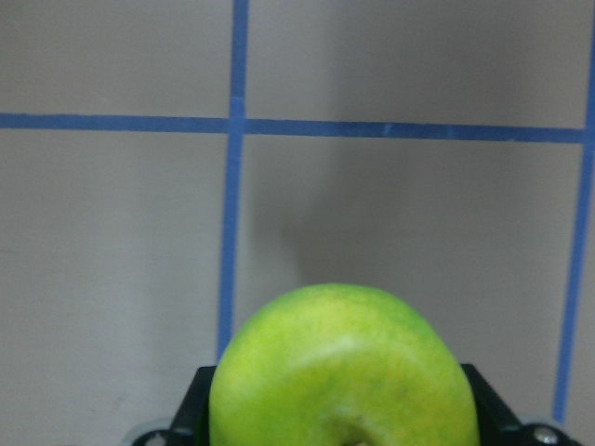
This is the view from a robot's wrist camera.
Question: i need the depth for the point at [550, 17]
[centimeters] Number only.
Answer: 27.6

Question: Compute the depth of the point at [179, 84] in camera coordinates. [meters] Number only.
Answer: 0.269

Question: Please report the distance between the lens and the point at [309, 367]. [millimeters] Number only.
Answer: 122

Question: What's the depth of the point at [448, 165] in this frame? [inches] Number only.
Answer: 11.1

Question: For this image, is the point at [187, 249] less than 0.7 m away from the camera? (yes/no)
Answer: Yes.

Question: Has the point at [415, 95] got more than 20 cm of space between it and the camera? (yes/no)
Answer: Yes.

